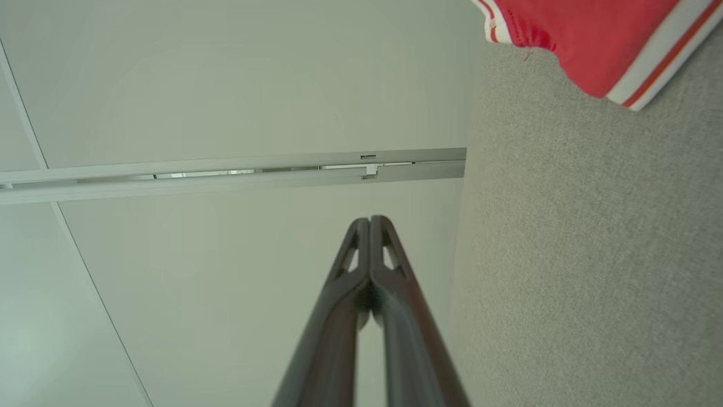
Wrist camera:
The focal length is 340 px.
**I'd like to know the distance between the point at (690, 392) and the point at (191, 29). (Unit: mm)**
533 millimetres

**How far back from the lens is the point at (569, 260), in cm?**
18.4 centimetres

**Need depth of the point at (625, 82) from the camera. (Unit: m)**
0.136 metres

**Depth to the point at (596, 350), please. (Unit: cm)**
17.1 centimetres

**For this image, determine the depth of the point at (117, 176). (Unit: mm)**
485 millimetres

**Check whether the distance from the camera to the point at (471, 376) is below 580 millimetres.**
yes

